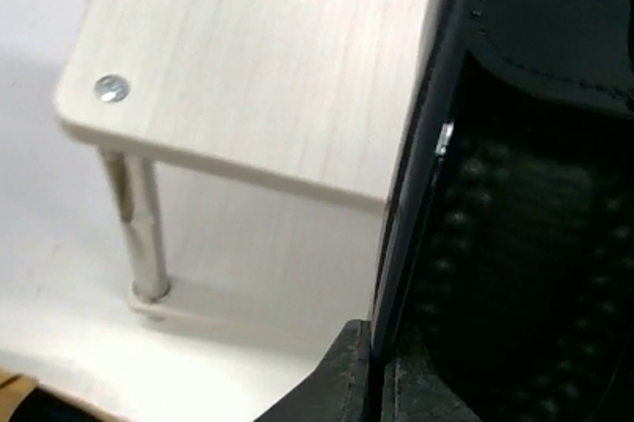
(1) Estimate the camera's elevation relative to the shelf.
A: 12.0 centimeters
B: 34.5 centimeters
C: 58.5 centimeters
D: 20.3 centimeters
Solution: C
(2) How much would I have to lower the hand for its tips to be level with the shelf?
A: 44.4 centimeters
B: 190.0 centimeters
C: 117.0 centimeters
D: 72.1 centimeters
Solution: A
